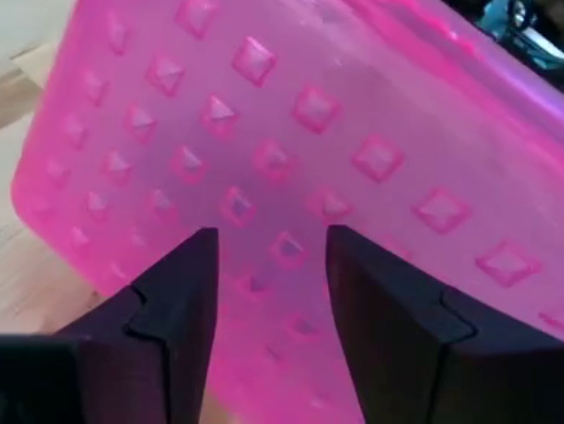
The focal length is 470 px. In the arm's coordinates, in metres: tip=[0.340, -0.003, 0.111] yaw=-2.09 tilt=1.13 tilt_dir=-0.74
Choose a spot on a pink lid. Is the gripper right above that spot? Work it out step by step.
Pink lid: at (346, 151)
Where the gripper would land: (134, 391)
Gap right in the image ≈ 0.017 m
Gap up in the image ≈ 0.029 m
Image right, in the arm's axes = (cos(yaw), sin(yaw)) = (cos(-2.09), sin(-2.09)) = (-0.496, -0.868)
Image up, in the arm's axes = (-sin(yaw), cos(yaw)) = (0.868, -0.496)
Move = gap right * image right + gap up * image up = 0.017 * (-0.496, -0.868) + 0.029 * (0.868, -0.496) = (0.017, -0.029) m
New position = tip + move = (0.340, -0.003) + (0.017, -0.029) = (0.357, -0.032) m
Length of the move = sqrt(0.017^2 + (-0.029)^2) = 0.034 m
Lined up (within 0.02 m)? 0.034 >= 0.02, so no
